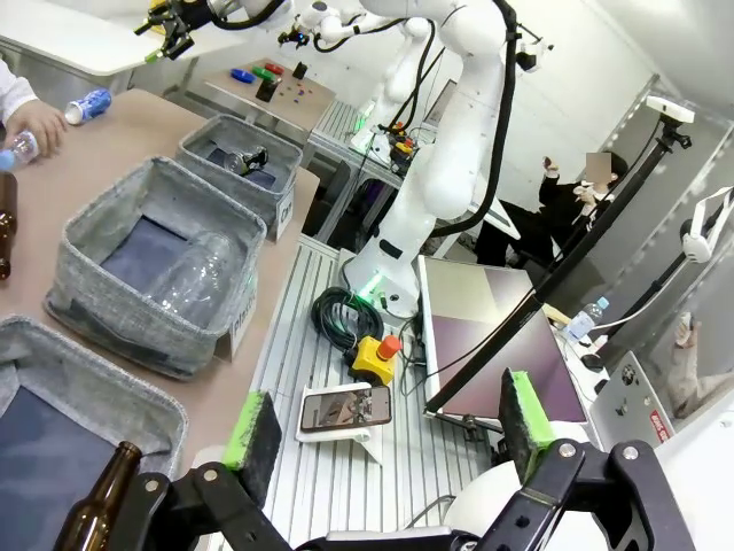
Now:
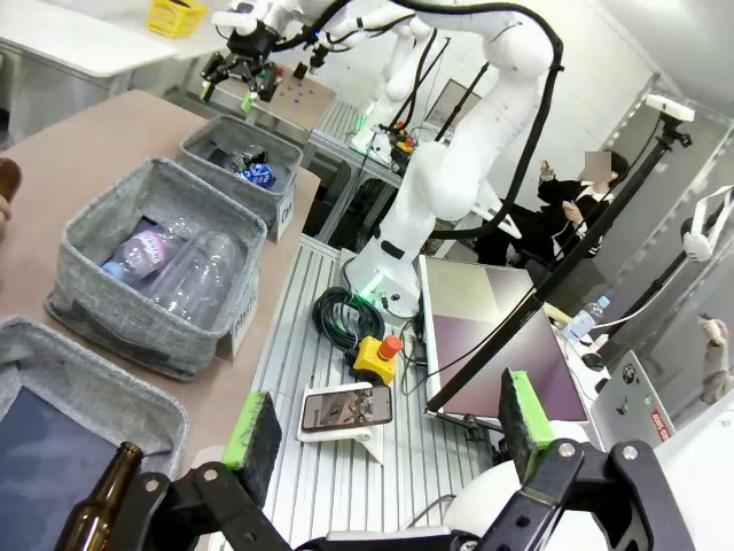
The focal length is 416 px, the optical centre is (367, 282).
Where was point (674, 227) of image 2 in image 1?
[674, 229]
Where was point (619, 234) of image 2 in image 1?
[619, 235]
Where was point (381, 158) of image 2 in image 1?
[380, 159]
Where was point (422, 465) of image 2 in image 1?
[421, 465]
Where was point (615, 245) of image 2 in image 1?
[614, 246]
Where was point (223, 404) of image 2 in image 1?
[222, 404]
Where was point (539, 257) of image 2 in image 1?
[538, 258]
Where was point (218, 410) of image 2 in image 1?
[217, 410]
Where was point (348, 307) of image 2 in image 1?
[347, 307]
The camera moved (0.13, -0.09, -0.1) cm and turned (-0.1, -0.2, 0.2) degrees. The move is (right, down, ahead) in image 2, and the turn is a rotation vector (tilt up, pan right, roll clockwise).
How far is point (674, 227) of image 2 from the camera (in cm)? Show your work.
Same point in image 1: (674, 229)
Lens distortion: too large to triangulate
Estimated depth ≈ 220.6 cm
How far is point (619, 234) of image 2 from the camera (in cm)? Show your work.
Same point in image 1: (619, 235)
Lens distortion: too large to triangulate
Estimated depth ≈ 264.5 cm
